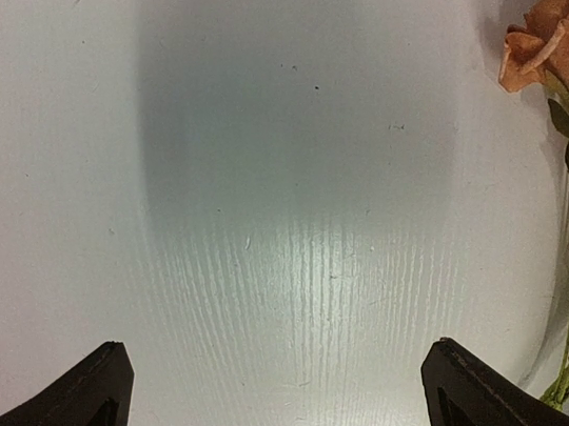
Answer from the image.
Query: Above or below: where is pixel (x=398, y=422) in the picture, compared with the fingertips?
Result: below
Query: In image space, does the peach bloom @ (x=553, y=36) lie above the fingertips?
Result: yes
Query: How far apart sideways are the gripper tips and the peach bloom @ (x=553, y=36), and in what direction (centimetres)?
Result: 9.9 cm right
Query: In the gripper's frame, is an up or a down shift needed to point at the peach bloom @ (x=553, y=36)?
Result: up
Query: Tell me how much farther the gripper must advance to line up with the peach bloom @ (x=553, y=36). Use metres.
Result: 0.051 m
